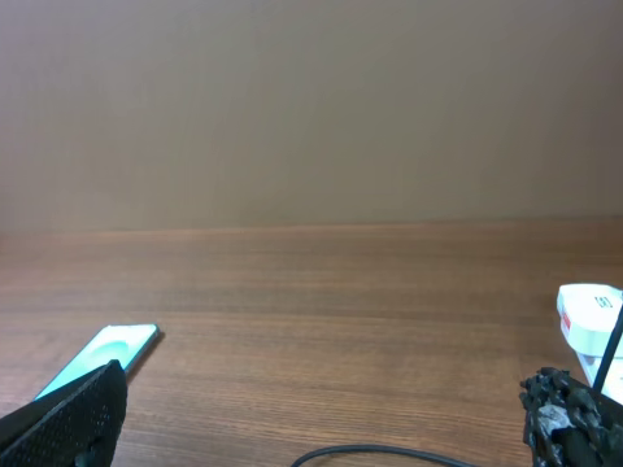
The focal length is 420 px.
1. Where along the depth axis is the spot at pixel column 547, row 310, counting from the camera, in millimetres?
roughly 391 millimetres
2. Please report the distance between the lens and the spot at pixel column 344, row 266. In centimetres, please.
roughly 52.6 centimetres
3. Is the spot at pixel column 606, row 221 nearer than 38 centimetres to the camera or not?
no
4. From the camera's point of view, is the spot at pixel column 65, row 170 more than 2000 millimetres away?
no
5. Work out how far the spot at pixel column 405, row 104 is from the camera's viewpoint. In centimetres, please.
roughly 55.1 centimetres
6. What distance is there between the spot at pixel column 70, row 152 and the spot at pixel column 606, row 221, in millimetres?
roughly 813 millimetres
